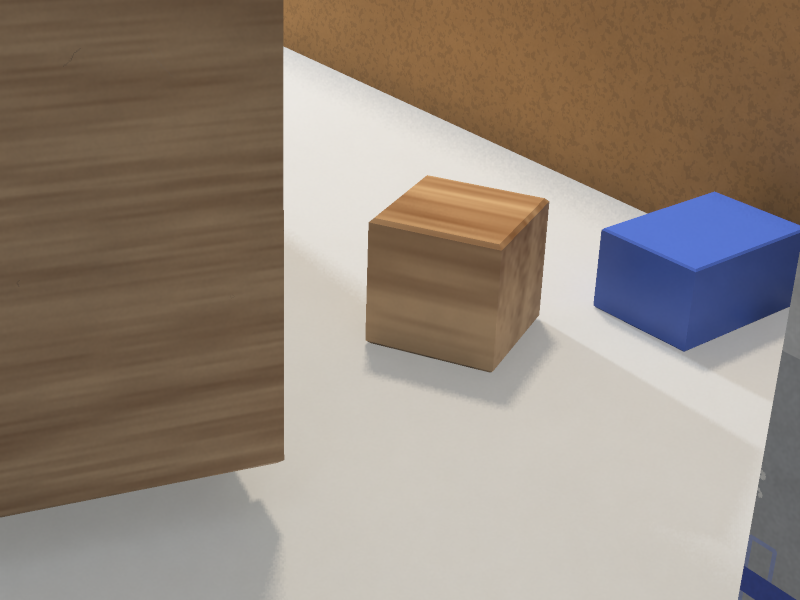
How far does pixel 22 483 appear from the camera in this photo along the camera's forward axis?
0.232 metres

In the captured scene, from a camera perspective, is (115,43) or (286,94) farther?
(286,94)

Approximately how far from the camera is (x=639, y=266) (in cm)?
32.2

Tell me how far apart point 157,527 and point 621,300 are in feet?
0.425

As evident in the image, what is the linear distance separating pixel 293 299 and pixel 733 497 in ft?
0.389

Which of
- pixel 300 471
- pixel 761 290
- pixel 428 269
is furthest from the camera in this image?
pixel 761 290

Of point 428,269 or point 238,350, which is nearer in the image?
point 238,350

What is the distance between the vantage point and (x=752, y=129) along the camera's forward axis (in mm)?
354

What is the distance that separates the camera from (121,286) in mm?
224

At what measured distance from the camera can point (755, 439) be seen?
28.6cm

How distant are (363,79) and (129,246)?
0.907 feet

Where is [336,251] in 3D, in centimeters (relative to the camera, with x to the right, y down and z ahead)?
(-1.6, -1.3, 36.1)

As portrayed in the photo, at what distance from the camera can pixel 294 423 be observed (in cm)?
28.5

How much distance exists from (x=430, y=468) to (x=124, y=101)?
0.099 metres

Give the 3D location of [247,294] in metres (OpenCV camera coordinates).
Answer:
(-0.025, -0.001, 0.234)

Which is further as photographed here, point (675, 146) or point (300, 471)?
point (675, 146)

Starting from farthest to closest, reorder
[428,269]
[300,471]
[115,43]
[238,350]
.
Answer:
[428,269], [300,471], [238,350], [115,43]

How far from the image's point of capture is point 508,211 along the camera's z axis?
1.014 feet

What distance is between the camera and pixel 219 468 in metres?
0.246

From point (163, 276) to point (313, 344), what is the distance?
92mm

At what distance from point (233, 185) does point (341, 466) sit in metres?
0.071

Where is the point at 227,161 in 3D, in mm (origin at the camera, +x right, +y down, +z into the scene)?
(-27, -22, 222)

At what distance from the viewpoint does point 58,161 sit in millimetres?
211
